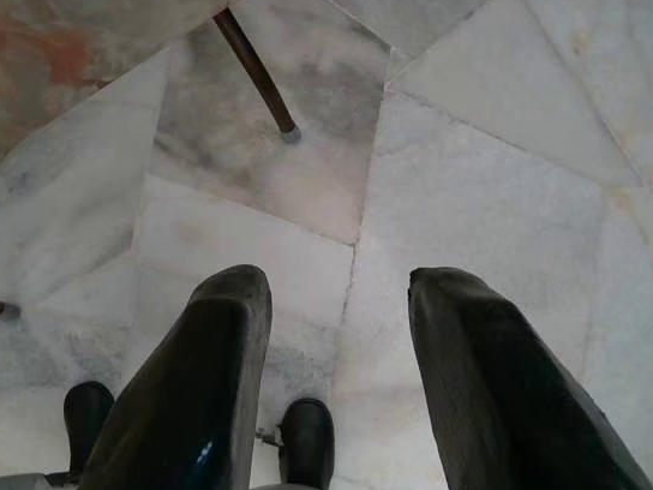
Guess how far the white marble floor near x=507, y=147 is from the lens.
a. 68.2 centimetres
b. 35.7 centimetres
a. 68.2 centimetres
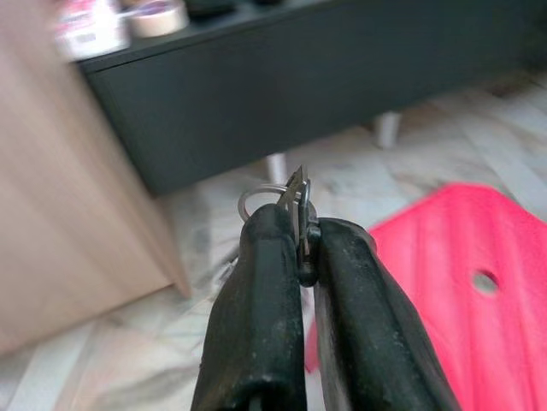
Guess how far pixel x=20, y=144 is from the lens.
a. 45.7 centimetres
b. 79.8 centimetres
a. 45.7 centimetres
